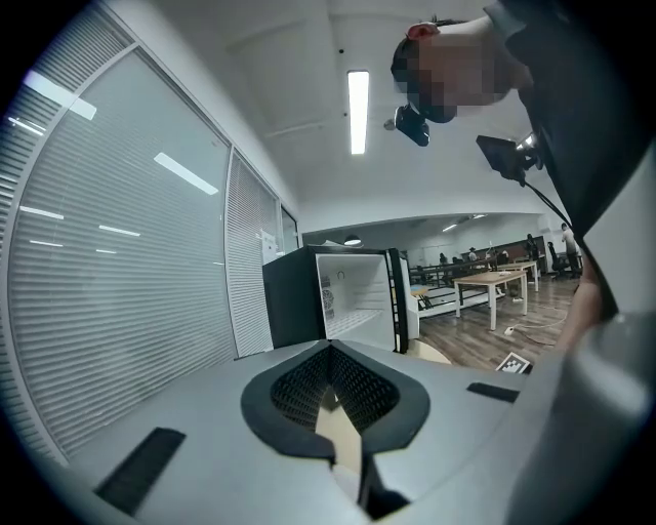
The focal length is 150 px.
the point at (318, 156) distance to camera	2.63 m
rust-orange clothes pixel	no rust-orange clothes visible
